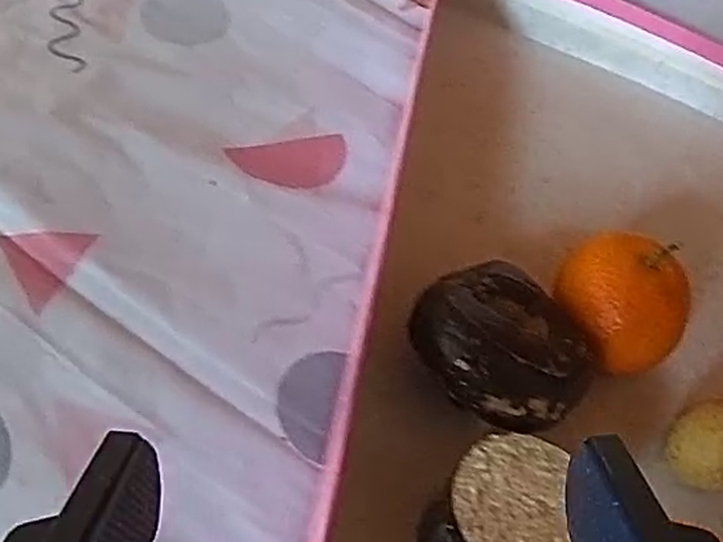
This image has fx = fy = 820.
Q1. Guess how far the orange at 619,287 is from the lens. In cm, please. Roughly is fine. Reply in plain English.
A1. Maybe 20 centimetres.

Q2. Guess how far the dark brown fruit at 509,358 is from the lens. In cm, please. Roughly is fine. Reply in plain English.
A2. Maybe 18 centimetres.

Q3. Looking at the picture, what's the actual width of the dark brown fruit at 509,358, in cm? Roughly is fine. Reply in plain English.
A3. 4 centimetres wide.

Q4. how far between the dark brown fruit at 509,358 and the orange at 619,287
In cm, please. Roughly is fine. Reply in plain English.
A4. My estimate is 4 centimetres.

